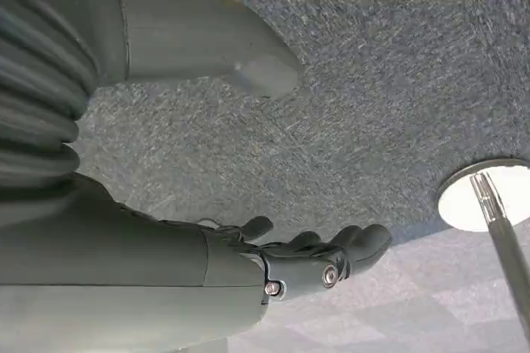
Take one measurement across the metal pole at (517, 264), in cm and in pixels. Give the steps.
Physical span ≈ 5.9 cm
Endpoints: (503, 270), (525, 261)
Span in pixels = √((525 − 503)² + (270 − 261)²) = 24 px
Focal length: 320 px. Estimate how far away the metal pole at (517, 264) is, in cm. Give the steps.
Depth = focal length × physical span / span in pixels = 320 × 5.9 / 24 = 78.7 cm
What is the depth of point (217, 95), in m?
0.843
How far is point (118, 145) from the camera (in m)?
0.990
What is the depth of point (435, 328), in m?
1.852
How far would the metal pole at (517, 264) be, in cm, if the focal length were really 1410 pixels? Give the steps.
Depth = focal length × physical span / span in pixels = 1410 × 5.9 / 24 = 346.6 cm
